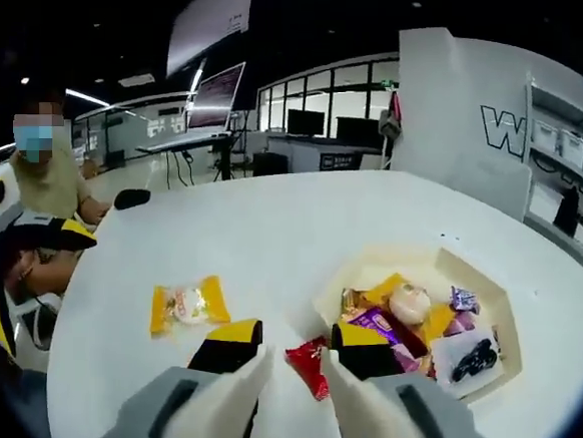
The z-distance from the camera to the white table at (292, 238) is 30 cm.
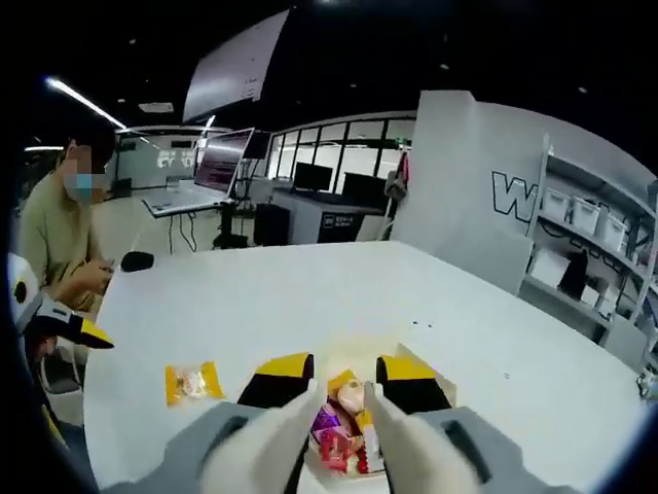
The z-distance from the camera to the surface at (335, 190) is 431 cm.
